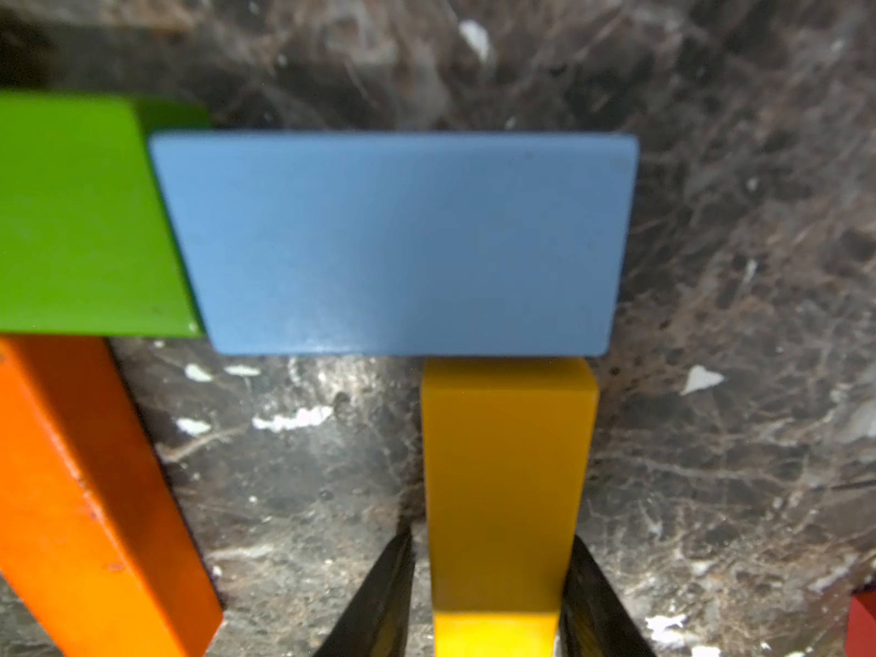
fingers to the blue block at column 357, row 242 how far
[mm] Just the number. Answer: 79
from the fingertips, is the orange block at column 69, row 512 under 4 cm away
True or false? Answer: False
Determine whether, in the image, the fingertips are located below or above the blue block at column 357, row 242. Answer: Below
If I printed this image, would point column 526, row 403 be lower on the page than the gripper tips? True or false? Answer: False
